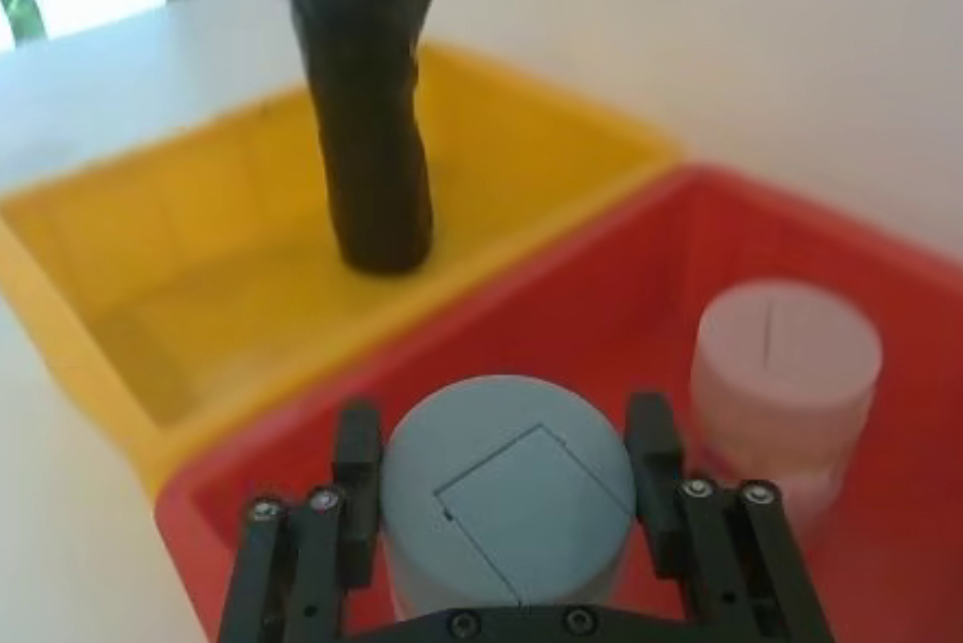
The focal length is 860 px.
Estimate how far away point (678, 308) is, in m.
0.369
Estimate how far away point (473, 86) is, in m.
0.446
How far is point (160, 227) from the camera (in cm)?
39.4
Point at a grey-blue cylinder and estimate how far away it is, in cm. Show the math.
Location: (497, 508)
Edge pixels: (382, 501), (634, 480)
Size in pixels = √((634 - 382)² + (501 - 480)²) = 253 px
Real size ≈ 4.5 cm
Distance = focal length · real size / size in pixels = 860 · 4.5 / 253 = 15.3 cm
